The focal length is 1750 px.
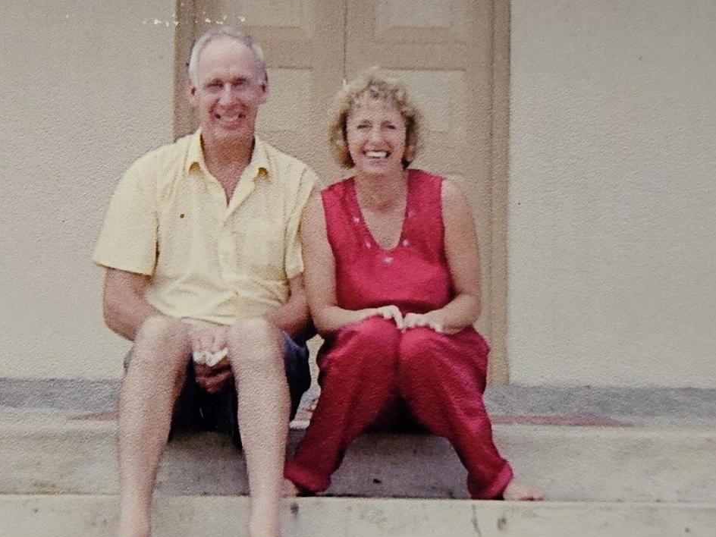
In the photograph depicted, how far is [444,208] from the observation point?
4357 mm

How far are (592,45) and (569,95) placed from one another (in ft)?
0.77

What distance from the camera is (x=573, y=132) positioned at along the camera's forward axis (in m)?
7.35

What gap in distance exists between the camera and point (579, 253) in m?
7.32

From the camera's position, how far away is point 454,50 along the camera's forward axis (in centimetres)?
747

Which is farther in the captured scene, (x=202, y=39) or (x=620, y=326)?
(x=620, y=326)

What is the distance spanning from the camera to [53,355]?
715 cm

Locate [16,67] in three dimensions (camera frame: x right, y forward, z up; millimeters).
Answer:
(-1426, 7213, 837)

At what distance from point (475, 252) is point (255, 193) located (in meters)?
0.57

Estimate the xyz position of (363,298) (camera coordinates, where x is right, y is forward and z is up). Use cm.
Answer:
(1, 429, -7)

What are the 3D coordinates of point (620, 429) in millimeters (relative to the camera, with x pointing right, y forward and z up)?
(705, 4791, -433)

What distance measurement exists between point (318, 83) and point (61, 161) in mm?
1131

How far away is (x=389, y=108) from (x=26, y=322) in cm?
326

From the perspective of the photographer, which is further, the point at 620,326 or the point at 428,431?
the point at 620,326

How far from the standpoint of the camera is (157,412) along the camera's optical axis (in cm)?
388

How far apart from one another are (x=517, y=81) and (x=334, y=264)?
10.5ft

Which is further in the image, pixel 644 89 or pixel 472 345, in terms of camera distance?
pixel 644 89

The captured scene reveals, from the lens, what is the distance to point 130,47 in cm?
725

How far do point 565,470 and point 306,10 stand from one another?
354 centimetres

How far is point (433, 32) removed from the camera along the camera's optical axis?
7.46 metres

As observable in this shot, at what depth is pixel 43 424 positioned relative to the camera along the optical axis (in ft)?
15.0
